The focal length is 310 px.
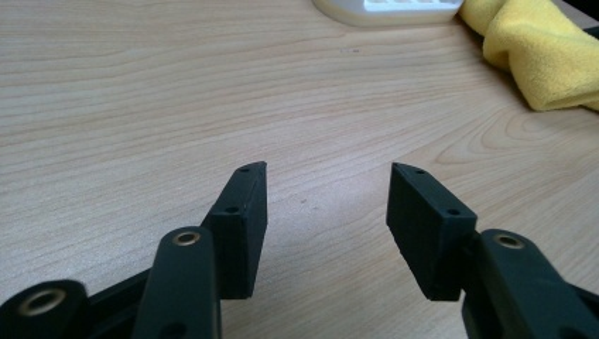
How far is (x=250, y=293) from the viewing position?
0.254 ft

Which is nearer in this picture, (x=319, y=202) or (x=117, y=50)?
(x=319, y=202)

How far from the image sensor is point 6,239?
0.343 ft

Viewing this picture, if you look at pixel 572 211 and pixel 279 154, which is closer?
pixel 279 154

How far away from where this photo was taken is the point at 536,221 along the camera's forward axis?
170 mm

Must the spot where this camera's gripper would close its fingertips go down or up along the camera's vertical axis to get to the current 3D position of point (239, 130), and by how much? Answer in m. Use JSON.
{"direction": "up", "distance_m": 0.022}

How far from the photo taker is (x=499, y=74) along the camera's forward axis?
267mm

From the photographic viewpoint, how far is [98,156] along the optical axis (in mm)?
131

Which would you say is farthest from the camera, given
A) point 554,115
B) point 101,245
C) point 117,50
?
point 554,115

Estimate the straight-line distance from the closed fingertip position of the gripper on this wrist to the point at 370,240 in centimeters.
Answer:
4.5

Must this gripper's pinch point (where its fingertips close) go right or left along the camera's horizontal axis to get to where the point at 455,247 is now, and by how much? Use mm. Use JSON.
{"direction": "right", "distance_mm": 26}

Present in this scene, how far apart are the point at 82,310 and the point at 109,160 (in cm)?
9.4

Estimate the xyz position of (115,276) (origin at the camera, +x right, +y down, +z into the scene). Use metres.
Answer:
(-0.064, 0.037, 0.105)

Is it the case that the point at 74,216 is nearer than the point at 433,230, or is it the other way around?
the point at 433,230

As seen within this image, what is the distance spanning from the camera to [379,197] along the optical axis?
0.504 ft

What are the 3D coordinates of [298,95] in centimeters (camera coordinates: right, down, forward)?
(-0.1, -4.5, 18.6)

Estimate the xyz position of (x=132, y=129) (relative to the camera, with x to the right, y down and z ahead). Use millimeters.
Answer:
(-79, -19, 143)

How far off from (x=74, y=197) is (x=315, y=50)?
0.172 meters

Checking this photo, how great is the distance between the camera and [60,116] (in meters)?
0.138

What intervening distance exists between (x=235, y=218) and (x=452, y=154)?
6.32 inches

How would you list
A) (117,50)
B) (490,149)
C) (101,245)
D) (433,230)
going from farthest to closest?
(490,149)
(117,50)
(101,245)
(433,230)

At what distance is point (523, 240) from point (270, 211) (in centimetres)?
9.2

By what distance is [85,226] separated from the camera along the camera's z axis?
11.3 centimetres

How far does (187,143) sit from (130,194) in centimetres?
3.5

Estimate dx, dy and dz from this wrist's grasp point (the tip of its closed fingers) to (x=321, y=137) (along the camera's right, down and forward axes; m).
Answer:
(0.002, -0.020, 0.057)

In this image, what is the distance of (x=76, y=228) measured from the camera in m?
0.112

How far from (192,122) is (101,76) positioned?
0.055m
